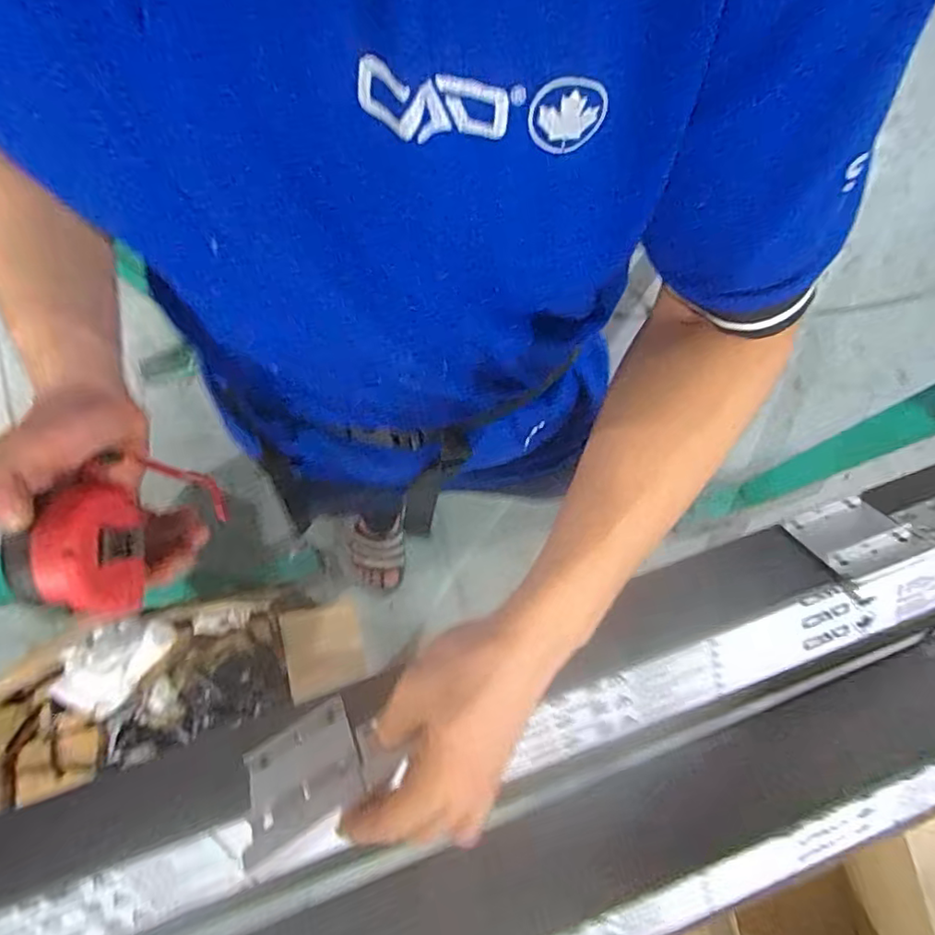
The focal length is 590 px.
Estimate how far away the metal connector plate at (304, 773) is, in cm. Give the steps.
Edges: (339, 695), (248, 873)
Real size: about 12.5 cm
Size in the image = sqrt((339 - 248)^2 + (873 - 695)^2) = 200 px
Depth = focal length * real size / size in the image = 590 * 12.5 / 200 = 36.9 cm
